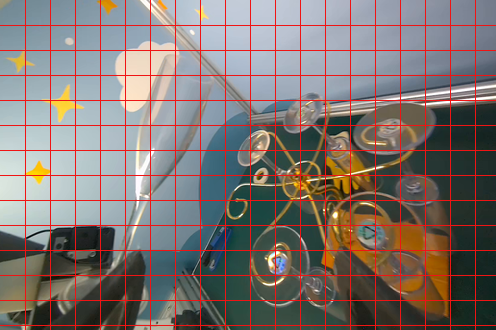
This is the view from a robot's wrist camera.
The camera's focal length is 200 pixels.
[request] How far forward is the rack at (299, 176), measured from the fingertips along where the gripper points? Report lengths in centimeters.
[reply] 16.5 centimetres
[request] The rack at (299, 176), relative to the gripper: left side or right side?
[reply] right
